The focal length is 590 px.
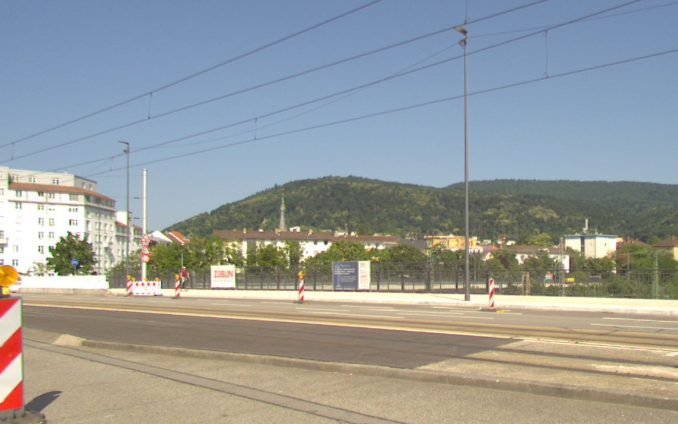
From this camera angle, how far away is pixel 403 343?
9.60m

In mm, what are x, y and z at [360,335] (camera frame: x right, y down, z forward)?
(420, 2231, 10923)

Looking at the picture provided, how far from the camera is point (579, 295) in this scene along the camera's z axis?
26882 mm

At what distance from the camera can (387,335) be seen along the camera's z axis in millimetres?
10697

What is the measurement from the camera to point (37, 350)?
11104 mm

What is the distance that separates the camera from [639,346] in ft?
28.2

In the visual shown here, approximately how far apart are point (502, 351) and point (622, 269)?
20074 millimetres

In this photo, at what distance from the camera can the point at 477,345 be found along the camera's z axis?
30.0 feet

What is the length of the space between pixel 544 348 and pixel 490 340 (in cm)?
128

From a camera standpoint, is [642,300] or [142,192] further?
[142,192]

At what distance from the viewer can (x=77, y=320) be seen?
53.0ft

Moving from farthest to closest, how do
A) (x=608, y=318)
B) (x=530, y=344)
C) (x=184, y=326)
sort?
(x=608, y=318) > (x=184, y=326) > (x=530, y=344)

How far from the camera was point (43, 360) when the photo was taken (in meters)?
9.75

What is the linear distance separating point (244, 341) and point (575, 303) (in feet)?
57.9

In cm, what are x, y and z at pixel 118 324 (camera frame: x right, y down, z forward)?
(-528, 266, 1475)

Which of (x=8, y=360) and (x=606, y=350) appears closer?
(x=606, y=350)

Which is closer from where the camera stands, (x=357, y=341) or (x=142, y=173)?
(x=357, y=341)

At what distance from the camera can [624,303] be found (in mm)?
23324

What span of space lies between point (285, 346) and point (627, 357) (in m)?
5.10

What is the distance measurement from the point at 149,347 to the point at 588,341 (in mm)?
7201

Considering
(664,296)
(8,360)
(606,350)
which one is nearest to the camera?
(606,350)

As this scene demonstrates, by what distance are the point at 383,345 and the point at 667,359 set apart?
4153 mm

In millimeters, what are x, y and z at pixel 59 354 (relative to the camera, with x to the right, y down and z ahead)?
(-4747, 2378, 10501)
